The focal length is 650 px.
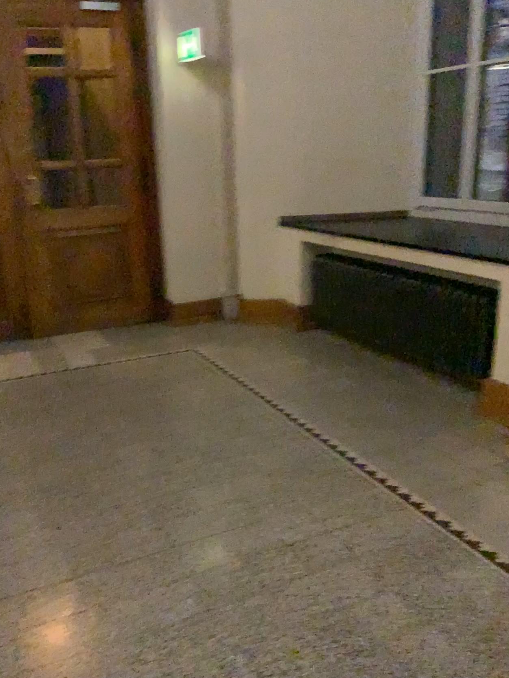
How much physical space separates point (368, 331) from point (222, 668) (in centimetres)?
331

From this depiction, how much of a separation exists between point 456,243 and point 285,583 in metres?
2.79

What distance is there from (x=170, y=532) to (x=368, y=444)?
1.22 meters

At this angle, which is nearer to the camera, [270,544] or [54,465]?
[270,544]

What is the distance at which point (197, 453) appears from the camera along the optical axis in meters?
3.33

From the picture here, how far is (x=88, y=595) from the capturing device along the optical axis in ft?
7.41

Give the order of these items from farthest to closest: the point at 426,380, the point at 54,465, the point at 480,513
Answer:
the point at 426,380
the point at 54,465
the point at 480,513

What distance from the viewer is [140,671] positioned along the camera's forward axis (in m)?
1.93

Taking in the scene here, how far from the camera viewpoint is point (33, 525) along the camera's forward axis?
2.69 metres

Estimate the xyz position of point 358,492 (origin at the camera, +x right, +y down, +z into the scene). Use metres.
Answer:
(0.47, 0.69, 2.91)

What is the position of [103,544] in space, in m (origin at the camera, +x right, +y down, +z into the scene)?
(-0.60, 0.82, 2.57)

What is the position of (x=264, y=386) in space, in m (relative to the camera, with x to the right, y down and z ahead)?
(0.07, 0.31, 4.21)

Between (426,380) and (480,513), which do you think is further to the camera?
(426,380)

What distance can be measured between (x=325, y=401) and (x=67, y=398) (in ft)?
5.35

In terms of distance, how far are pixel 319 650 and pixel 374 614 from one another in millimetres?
252

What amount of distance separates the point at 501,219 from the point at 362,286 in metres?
1.21

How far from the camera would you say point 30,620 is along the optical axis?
2.15 metres

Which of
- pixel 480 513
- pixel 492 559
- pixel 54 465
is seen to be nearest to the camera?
pixel 492 559

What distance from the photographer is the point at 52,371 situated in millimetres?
4593

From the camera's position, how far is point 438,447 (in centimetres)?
332

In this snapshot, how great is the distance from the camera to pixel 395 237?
4.69 metres

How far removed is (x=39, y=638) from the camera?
2.07m

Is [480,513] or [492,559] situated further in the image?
[480,513]
